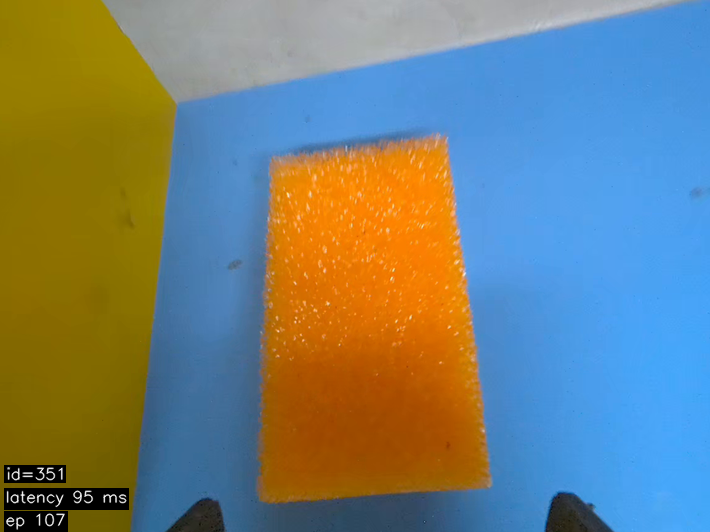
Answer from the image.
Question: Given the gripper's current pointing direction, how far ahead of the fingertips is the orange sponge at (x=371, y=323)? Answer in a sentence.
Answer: The forward offset of the orange sponge at (x=371, y=323) from the gripper's fingertips along the gripper's axis is 5.8 centimetres.

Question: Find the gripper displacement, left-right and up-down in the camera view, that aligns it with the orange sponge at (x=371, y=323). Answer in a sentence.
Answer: For the TCP to aim directly at the orange sponge at (x=371, y=323), the required in-plane correction is 0.3 centimetres to the left and 1.7 centimetres up.

